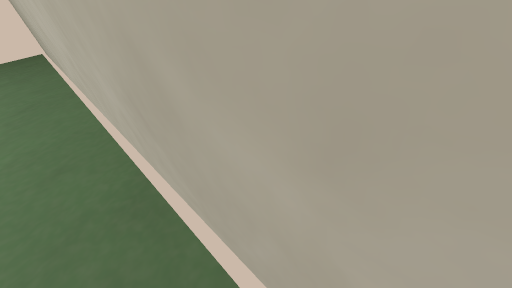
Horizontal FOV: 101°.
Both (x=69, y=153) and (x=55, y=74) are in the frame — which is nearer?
(x=69, y=153)

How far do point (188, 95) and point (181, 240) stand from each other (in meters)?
0.606

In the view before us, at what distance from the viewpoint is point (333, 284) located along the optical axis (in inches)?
10.69

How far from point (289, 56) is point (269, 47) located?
0.059 ft

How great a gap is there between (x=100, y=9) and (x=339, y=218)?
0.494 meters

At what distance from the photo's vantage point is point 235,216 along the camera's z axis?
437mm

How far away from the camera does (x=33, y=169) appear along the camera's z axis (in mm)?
1170

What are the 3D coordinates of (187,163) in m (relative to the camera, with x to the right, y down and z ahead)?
(-0.160, 0.045, 0.498)

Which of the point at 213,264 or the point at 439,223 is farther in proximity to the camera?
the point at 213,264

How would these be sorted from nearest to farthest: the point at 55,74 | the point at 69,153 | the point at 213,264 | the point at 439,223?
the point at 439,223, the point at 213,264, the point at 69,153, the point at 55,74

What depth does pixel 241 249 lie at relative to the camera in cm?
55.9

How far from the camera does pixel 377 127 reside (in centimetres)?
12.3

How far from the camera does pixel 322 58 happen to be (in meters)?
0.125

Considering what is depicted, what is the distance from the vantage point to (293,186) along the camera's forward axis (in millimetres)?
220

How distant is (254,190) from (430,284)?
0.642ft

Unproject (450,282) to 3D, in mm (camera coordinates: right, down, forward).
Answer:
(129, 92, 142)

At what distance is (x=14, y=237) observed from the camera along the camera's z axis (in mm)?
824

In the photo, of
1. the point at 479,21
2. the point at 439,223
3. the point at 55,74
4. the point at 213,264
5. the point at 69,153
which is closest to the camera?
the point at 479,21

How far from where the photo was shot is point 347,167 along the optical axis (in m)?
0.155

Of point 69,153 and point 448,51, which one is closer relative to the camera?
point 448,51

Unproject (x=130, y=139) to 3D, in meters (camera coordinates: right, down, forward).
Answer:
(-0.666, -0.024, 1.132)

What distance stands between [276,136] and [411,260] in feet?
0.455

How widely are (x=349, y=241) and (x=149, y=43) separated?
1.126 ft
